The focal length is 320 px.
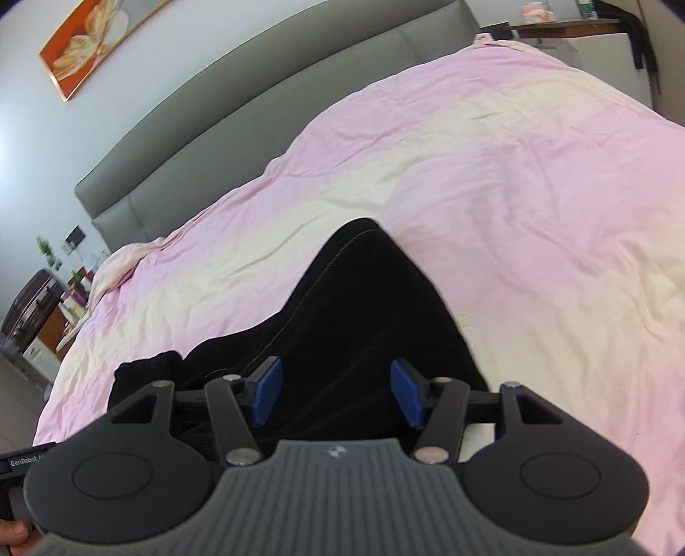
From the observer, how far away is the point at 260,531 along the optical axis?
0.04 metres

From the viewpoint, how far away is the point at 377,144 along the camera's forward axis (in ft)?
2.02

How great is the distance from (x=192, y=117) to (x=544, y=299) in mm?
1266

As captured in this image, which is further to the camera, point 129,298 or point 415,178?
point 129,298

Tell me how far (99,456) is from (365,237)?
0.855ft

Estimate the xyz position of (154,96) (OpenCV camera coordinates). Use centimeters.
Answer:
(-79.0, -82.6, 103.7)

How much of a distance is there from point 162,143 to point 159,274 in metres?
0.66

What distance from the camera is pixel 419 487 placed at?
0.05 meters

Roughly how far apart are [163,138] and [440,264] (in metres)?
1.24

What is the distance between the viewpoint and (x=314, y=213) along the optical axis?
562 millimetres

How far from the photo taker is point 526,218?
297 mm

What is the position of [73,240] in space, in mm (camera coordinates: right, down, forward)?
(-1548, -268, 1393)

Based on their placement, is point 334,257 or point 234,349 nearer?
point 334,257

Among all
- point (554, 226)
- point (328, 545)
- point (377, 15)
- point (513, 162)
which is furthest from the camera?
point (377, 15)

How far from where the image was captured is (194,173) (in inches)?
42.49

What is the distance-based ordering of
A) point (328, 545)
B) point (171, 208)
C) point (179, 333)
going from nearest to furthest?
1. point (328, 545)
2. point (179, 333)
3. point (171, 208)

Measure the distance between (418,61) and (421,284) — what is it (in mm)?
1031

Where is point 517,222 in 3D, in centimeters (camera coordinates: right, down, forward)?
(19.3, -6.8, 29.8)

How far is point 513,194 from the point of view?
0.33 metres

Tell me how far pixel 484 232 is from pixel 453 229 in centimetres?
3.5

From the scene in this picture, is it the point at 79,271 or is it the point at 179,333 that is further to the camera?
the point at 79,271

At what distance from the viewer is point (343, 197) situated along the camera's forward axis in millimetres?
537

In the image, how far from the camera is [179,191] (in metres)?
1.10
